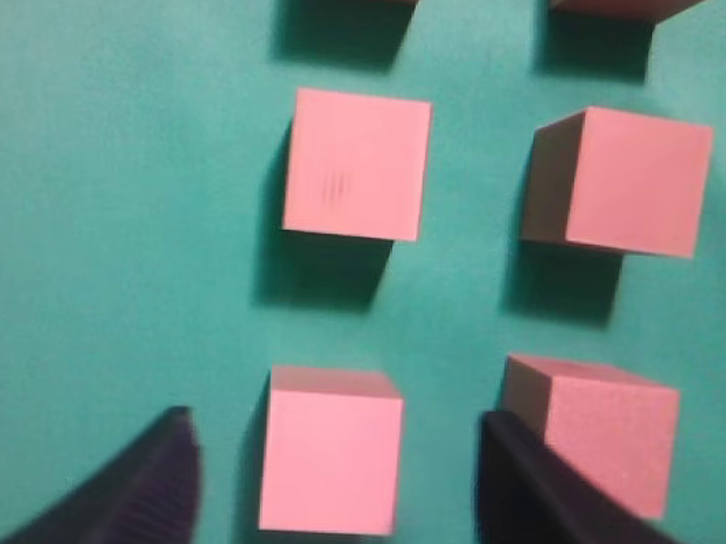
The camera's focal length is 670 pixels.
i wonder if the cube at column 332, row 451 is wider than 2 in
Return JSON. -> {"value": false}
